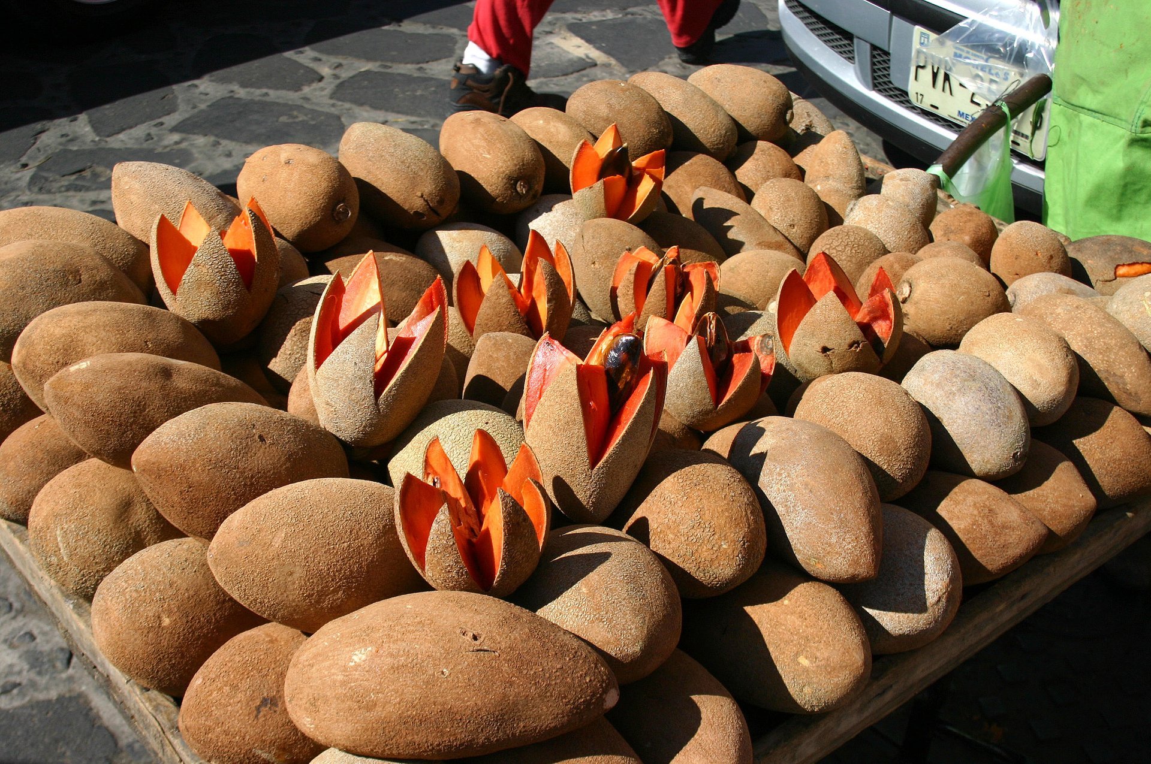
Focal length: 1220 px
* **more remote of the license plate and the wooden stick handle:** the license plate
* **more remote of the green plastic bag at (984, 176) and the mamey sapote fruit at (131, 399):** the green plastic bag
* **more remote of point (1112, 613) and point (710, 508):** point (1112, 613)
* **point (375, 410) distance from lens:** 107 cm
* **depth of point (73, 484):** 109 cm
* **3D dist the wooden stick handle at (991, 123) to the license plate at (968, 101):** 27 cm
